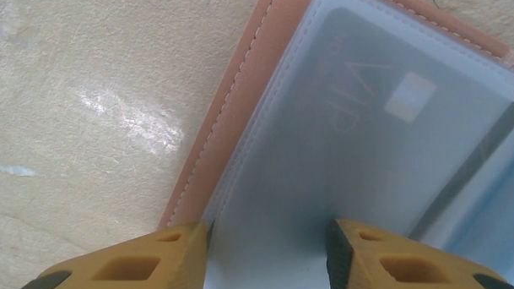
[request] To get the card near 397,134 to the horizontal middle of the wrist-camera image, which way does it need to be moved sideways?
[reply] left
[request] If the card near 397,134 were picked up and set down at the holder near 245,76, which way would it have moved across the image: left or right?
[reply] left
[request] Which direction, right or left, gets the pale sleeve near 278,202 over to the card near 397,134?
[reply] right
